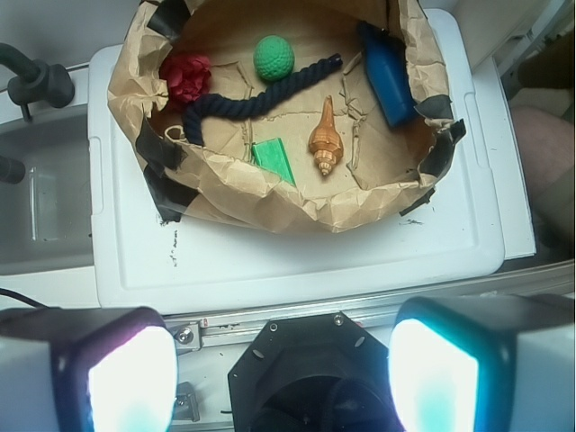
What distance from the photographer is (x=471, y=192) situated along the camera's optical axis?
0.879ft

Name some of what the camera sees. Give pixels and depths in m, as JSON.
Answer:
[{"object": "shell", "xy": [325, 140], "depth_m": 0.252}, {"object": "crumpled paper wall", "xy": [270, 202], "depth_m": 0.170}]

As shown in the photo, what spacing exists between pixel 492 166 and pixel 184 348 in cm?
33.5

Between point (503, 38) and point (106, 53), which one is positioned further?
point (106, 53)

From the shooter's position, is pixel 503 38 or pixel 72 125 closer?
pixel 503 38

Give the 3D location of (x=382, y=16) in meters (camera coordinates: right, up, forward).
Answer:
(0.088, 0.164, 0.227)

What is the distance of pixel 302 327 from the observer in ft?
0.813

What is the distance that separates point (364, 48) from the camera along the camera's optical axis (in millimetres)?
269

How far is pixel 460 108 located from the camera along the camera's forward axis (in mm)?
269

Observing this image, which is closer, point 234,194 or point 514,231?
point 234,194

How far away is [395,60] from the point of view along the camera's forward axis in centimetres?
24.7

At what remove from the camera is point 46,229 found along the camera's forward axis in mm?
299

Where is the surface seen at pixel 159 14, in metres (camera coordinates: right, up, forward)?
(-0.077, 0.139, 0.190)

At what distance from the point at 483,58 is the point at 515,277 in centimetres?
20.8

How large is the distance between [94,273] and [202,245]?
12.1 cm

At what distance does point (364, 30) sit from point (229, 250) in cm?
23.3

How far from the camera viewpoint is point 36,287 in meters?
0.294

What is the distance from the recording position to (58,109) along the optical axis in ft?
1.005
